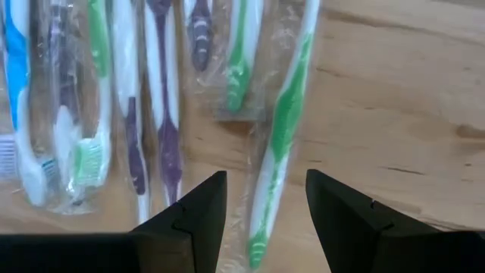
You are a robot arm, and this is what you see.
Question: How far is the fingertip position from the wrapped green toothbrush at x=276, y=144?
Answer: Looks like 0.7 in.

